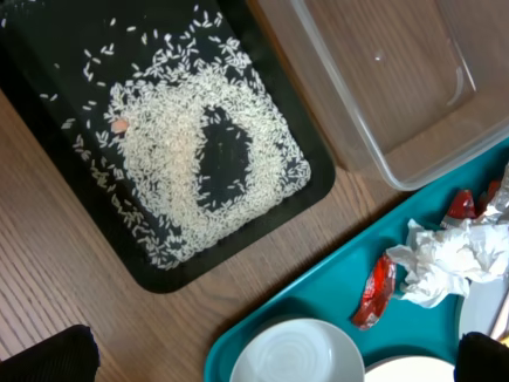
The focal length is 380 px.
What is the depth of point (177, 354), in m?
0.351
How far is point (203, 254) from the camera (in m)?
0.342
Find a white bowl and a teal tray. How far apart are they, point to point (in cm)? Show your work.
White bowl: at (297, 373), depth ≈ 37.1 cm
Teal tray: at (414, 329), depth ≈ 39.5 cm
Difference across the image ≈ 12.8 cm
Depth difference = 39.5 - 37.1 = 2.4 cm
Distance = sqrt(difference across the image^2 + depth difference^2) = sqrt(12.8^2 + 2.4^2) = 13.0 cm
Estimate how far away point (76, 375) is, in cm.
8.6
